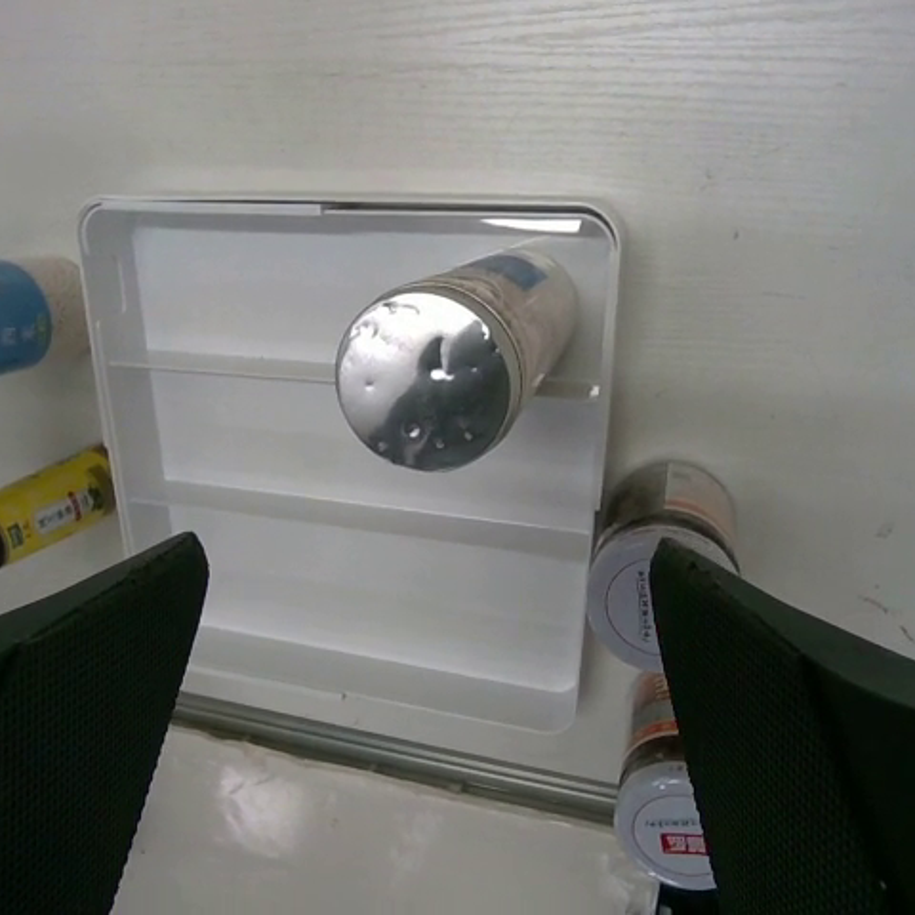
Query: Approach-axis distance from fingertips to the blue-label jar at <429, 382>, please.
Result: Approx. 8.2 cm.
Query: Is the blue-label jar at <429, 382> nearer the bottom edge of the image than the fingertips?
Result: No.
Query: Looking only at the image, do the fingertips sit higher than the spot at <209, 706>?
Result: Yes.
